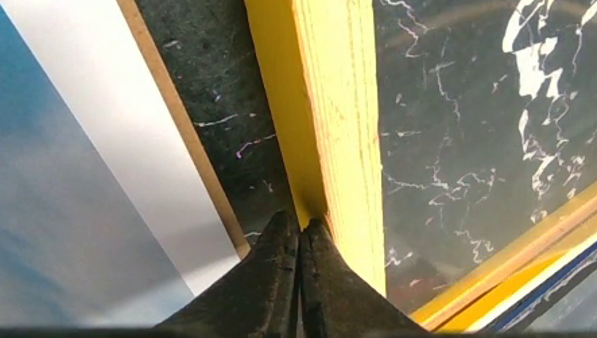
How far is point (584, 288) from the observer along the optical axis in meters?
0.469

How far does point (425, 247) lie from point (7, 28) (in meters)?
0.175

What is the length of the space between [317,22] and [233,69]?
0.021 meters

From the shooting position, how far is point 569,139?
0.240 meters

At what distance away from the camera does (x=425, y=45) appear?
0.145 metres

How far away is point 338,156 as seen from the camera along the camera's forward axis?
0.132 metres

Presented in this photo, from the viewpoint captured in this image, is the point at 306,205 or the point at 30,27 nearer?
the point at 30,27

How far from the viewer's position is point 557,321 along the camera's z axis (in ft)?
1.618

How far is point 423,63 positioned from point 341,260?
6.6 centimetres

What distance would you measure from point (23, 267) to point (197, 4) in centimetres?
6.1

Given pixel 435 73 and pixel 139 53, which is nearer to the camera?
pixel 139 53

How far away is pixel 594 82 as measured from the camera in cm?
21.8

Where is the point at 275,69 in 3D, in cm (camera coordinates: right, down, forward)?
(-0.5, -2.0, 11.6)

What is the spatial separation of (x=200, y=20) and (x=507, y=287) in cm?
24.7

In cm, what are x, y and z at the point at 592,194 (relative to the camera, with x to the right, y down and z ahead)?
(15.3, 1.3, 30.1)

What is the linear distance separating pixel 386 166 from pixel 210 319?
100 millimetres

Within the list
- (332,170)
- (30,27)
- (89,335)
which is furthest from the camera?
(332,170)

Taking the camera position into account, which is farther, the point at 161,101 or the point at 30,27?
the point at 161,101

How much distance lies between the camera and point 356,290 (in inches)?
3.69

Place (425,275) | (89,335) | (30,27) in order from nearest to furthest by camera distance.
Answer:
(89,335), (30,27), (425,275)

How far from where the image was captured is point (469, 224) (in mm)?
236

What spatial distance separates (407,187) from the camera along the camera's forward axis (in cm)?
18.8

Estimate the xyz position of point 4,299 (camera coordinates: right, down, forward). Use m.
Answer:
(-0.058, 0.026, 0.116)
